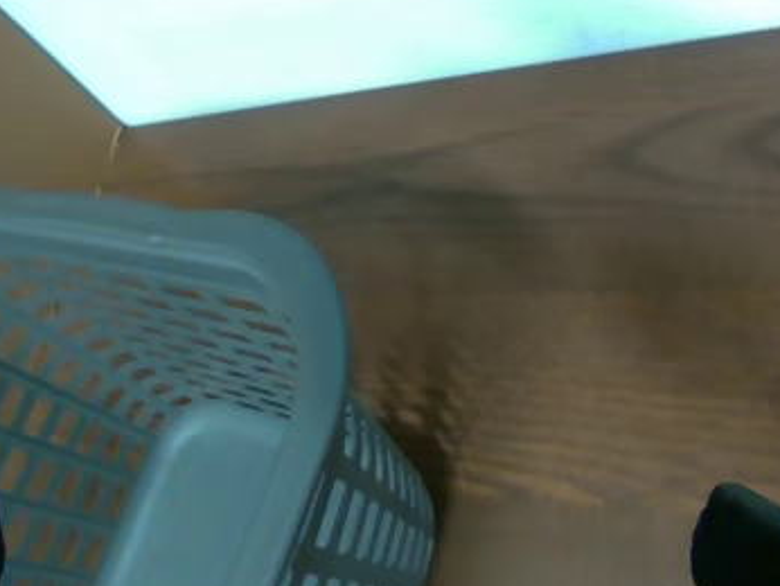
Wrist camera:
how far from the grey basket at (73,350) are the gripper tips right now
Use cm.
approx 41.2 cm
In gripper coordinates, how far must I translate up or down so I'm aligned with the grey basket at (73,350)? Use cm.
18.4 cm down
